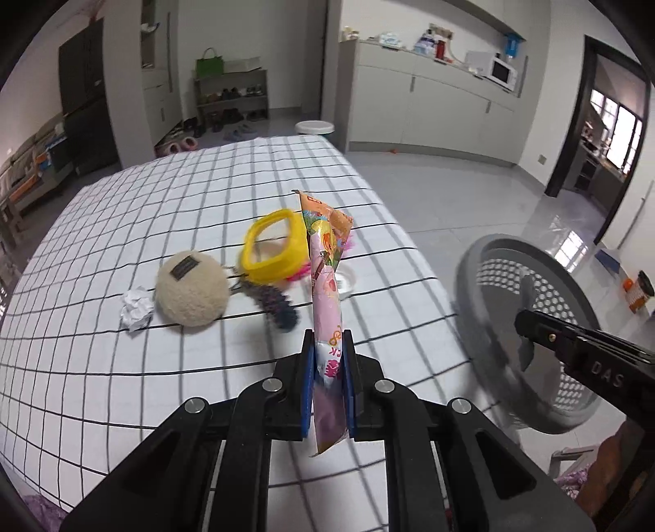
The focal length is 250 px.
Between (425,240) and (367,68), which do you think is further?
(367,68)

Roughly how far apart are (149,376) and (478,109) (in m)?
2.41

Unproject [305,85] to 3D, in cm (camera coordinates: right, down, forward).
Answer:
(-25.9, -219.5, 231.8)

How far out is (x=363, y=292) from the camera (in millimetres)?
231

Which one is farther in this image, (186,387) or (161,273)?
(161,273)

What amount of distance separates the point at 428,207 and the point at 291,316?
119.5cm

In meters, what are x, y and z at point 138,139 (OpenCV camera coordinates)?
(-1.481, -1.052, 1.333)

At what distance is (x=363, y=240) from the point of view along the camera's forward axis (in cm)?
28.1

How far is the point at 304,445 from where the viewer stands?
138mm

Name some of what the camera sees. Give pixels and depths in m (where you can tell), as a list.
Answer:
- long pink snack wrapper (326,295): 0.109 m
- basket (546,308)

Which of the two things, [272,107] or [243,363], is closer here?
[243,363]

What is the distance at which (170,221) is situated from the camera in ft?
0.96

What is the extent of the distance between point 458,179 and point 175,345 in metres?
1.85

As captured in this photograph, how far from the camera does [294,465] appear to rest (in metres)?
0.13

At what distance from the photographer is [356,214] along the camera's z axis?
31.6cm

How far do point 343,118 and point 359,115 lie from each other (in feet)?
0.42

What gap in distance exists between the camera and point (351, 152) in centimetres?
162.8

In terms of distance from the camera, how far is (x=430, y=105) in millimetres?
1416
